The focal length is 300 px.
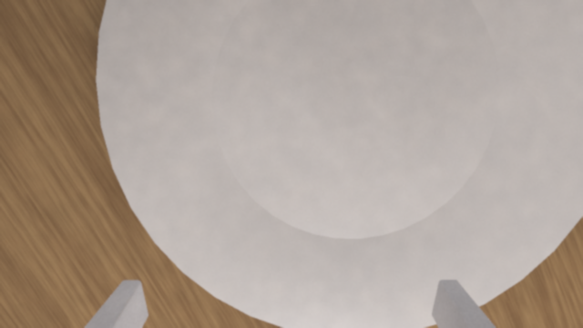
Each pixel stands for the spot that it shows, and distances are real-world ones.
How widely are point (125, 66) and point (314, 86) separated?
95 millimetres

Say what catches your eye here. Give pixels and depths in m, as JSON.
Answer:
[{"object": "plate", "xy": [346, 147], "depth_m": 0.164}]

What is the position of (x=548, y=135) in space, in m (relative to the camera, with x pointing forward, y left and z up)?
(0.153, -0.129, 0.014)

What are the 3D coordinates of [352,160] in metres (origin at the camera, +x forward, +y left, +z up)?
(0.165, -0.033, 0.002)

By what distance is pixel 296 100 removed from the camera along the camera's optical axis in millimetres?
160

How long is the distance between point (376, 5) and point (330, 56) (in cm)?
3.3

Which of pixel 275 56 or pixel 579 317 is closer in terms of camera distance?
pixel 275 56

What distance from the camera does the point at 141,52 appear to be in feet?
0.493

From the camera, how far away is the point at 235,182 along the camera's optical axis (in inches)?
6.64

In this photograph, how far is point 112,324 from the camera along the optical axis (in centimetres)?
9.1

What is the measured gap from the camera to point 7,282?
190 mm

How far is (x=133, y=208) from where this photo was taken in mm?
163

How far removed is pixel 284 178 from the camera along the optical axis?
168 millimetres

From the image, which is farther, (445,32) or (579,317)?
(579,317)

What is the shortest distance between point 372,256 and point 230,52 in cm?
13.5

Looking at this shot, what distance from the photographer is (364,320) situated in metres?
0.171

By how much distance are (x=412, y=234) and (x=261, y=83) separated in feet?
0.383
